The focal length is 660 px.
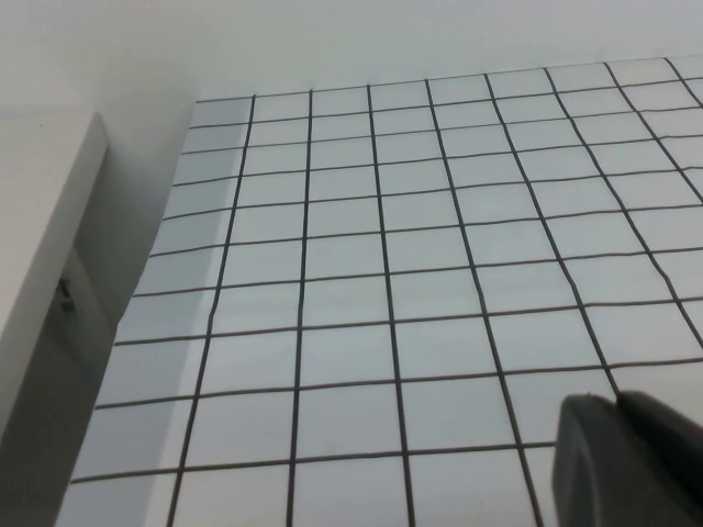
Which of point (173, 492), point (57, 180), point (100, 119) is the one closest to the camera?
point (173, 492)

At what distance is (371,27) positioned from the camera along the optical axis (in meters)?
0.513

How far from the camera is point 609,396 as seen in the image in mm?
294

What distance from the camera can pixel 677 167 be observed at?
17.04 inches

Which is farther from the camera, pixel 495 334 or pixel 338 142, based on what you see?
pixel 338 142

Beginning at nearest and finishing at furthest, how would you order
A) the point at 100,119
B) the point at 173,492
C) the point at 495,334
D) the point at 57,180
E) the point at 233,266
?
1. the point at 173,492
2. the point at 495,334
3. the point at 233,266
4. the point at 57,180
5. the point at 100,119

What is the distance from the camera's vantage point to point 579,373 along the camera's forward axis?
12.01 inches

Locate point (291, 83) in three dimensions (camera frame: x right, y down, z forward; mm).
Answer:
(-45, -154, 541)

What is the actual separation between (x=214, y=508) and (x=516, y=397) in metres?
0.137

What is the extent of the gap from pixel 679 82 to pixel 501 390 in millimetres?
359

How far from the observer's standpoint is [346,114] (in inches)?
20.87

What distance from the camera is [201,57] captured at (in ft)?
1.710

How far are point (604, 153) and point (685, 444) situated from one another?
15.77 inches

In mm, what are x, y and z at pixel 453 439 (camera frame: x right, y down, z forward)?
(45, 71, 281)

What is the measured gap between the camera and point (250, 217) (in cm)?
42.7

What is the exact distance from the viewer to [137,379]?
1.056ft

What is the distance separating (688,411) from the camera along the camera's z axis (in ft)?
0.933

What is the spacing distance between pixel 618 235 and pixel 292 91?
290mm

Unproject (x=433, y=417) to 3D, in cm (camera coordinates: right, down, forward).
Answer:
(3.8, 6.4, 29.1)

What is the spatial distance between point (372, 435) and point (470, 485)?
4.6cm

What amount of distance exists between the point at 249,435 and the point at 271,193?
0.659 ft

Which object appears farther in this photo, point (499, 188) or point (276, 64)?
point (276, 64)

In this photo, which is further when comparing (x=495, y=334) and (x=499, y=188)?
(x=499, y=188)
